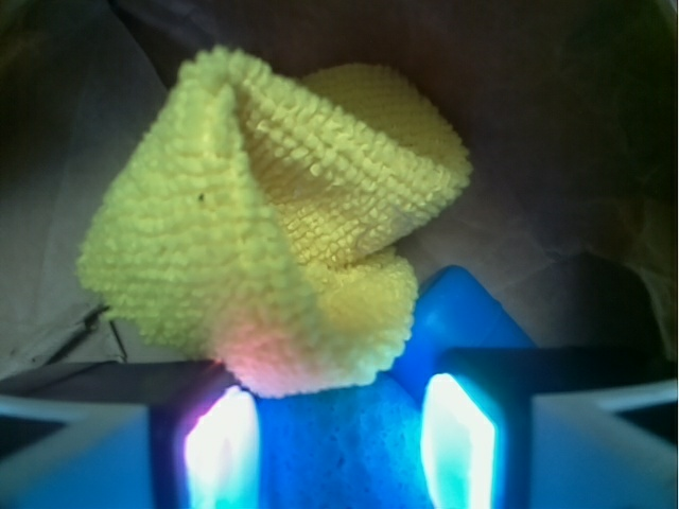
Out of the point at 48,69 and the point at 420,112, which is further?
the point at 48,69

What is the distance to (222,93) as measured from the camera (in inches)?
1.58

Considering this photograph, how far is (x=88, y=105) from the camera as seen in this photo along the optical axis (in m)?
0.101

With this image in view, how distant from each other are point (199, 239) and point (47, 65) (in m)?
0.115

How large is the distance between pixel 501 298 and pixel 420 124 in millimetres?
49

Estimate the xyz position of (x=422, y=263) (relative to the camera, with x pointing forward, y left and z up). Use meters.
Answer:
(0.086, -0.025, -0.001)

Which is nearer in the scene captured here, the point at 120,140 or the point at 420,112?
the point at 420,112

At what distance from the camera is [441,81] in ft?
0.217

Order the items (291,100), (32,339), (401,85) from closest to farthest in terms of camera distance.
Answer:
1. (291,100)
2. (401,85)
3. (32,339)

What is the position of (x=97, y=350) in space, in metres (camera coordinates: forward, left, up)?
(0.090, 0.060, -0.024)

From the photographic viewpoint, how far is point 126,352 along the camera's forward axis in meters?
0.090

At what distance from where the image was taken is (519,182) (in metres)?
0.073

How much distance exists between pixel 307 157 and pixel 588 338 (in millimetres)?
77

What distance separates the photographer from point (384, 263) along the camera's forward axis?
64 mm

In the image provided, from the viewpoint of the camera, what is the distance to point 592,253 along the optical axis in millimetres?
71

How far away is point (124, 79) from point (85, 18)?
0.107 feet

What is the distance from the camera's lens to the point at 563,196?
0.225ft

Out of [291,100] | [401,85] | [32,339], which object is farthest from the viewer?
[32,339]

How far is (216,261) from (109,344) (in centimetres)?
6.8

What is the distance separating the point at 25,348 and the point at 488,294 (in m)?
0.120

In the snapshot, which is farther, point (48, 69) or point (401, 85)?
point (48, 69)

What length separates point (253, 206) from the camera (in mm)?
41

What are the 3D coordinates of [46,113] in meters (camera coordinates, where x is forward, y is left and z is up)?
(0.101, 0.086, 0.045)
